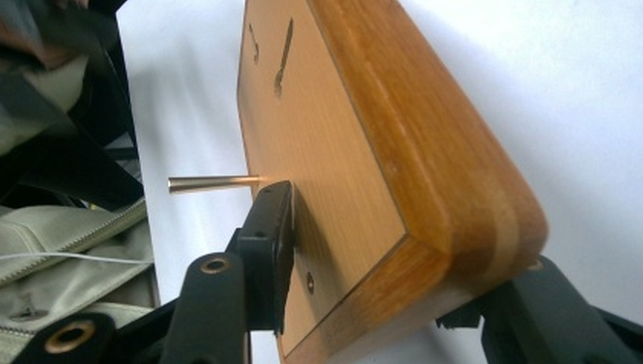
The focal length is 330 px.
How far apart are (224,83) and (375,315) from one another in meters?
0.244

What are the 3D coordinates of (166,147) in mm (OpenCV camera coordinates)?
(-124, -28, 265)

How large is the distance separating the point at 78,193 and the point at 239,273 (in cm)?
50.9

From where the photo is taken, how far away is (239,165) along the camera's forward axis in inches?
8.66

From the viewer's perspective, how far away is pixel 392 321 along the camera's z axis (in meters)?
0.063

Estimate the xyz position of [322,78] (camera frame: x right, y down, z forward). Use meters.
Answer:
(0.000, -0.023, 0.073)

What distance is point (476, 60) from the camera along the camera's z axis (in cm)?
17.1

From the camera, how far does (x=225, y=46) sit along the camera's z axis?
285 mm

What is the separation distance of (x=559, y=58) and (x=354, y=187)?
148 millimetres

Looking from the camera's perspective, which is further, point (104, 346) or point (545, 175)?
point (545, 175)

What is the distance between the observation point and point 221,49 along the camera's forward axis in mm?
286

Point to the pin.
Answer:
(213,182)

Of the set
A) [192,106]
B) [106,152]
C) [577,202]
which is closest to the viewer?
[577,202]

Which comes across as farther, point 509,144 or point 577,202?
point 509,144

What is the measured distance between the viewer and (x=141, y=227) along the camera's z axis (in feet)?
0.930

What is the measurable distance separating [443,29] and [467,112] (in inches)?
6.22

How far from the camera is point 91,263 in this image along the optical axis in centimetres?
23.8

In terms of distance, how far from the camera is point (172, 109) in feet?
0.932
